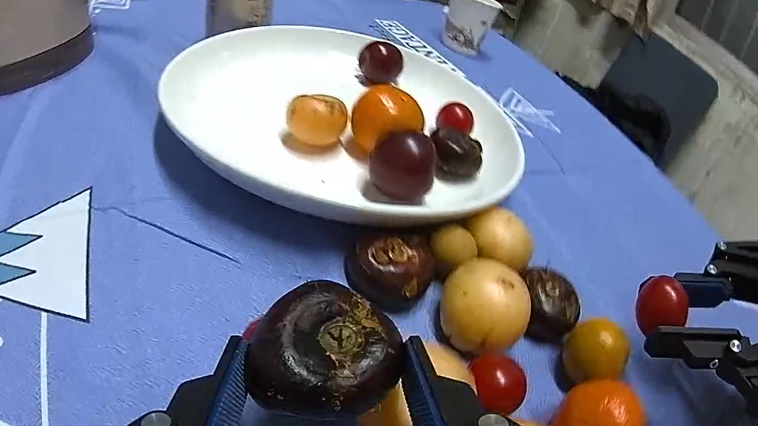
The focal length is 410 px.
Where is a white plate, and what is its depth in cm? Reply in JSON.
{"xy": [227, 91], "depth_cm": 28.3}
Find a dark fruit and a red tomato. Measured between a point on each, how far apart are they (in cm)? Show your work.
Dark fruit: pixel (323, 355), depth ≈ 10.7 cm
Red tomato: pixel (662, 305), depth ≈ 13.9 cm
Difference in the image plane ≈ 15.8 cm
Depth difference = 13.9 - 10.7 = 3.2 cm
Straight-line distance = sqrt(difference in the image plane^2 + depth difference^2) = sqrt(15.8^2 + 3.2^2) = 16.1 cm
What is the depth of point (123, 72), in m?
0.31
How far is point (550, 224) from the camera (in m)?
0.26
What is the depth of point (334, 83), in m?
0.33
